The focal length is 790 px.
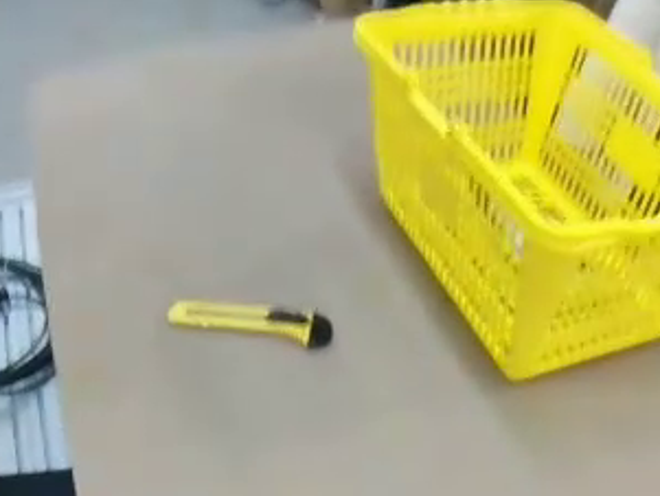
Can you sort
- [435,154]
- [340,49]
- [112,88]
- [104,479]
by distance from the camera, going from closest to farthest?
[104,479] → [435,154] → [112,88] → [340,49]

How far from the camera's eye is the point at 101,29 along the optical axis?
126.89 inches

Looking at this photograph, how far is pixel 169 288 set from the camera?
720 mm

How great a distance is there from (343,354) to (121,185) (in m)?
0.336

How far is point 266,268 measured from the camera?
74.5 centimetres

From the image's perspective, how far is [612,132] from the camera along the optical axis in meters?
0.749

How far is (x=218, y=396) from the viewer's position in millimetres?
627

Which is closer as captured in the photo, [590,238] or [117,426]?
[590,238]

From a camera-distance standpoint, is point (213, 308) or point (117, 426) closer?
point (117, 426)

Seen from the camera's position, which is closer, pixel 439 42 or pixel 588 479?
pixel 588 479

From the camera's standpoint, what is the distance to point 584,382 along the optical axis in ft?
2.123

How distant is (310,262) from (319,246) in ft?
0.075

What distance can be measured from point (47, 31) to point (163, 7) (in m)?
0.520

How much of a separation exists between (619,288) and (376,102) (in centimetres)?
29.0

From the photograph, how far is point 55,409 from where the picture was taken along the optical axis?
785mm

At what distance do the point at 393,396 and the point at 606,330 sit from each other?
0.183 m

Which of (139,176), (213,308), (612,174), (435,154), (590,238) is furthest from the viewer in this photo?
(139,176)

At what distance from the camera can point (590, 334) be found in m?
0.619

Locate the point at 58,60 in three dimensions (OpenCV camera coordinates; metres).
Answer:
(-1.081, -0.772, 3.006)

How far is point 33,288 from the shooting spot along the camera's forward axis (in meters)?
0.918

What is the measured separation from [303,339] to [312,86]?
0.449 m

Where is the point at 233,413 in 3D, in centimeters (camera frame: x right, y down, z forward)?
(-7.7, 13.0, 61.4)

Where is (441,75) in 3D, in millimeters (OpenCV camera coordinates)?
(110, -175, 781)
